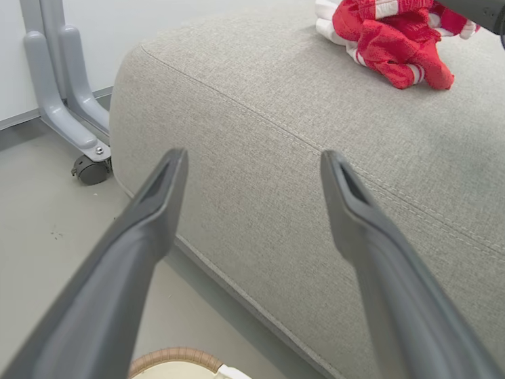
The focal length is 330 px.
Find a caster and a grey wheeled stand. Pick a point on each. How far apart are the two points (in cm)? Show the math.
Caster: pixel (91, 172), depth ≈ 63.5 cm
Grey wheeled stand: pixel (52, 39), depth ≈ 63.7 cm
Difference across the image ≈ 26.8 cm
Depth difference = 63.7 - 63.5 = 0.2 cm
Distance = √(difference across the image² + depth difference²) = √(26.8² + 0.2²) = 26.8 cm
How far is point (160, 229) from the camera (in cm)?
7.8
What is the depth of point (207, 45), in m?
0.398
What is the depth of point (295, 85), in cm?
34.5
